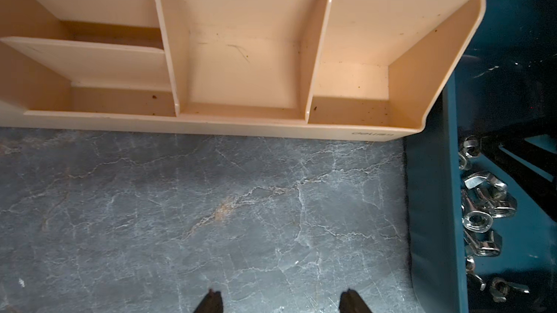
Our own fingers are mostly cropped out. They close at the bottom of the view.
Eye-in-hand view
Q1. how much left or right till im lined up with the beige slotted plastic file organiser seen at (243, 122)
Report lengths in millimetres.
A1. left 24

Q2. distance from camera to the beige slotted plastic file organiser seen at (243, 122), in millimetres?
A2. 157

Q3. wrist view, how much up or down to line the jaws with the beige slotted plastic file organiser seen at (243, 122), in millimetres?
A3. up 38

